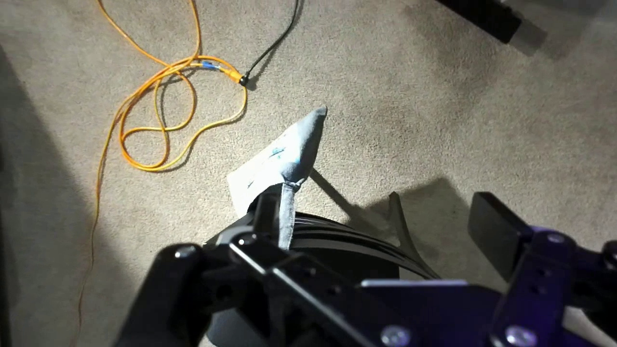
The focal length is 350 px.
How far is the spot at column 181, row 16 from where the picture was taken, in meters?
1.17 m

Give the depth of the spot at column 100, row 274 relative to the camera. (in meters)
1.34 m

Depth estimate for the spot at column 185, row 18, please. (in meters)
1.17 m

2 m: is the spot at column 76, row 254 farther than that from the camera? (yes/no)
no

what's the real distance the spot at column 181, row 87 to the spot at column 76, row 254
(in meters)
0.75 m

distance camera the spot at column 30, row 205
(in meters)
1.31 m

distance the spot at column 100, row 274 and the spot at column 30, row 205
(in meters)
0.36 m

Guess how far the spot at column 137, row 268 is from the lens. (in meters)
1.32 m

